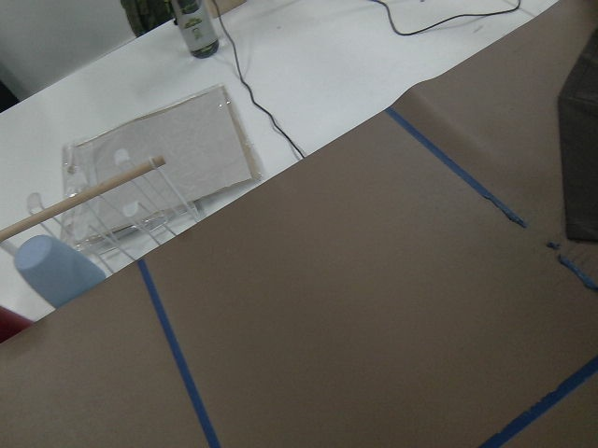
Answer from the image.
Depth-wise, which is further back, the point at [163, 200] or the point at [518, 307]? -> the point at [163, 200]
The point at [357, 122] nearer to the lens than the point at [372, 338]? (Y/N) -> N
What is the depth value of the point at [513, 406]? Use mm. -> roughly 404 millimeters
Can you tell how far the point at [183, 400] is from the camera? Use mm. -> roughly 472 millimeters
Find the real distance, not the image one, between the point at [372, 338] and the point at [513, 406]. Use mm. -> roughly 144 millimeters
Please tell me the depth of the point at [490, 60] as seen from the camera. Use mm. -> roughly 634 millimeters
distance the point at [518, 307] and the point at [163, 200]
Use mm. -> roughly 561 millimeters
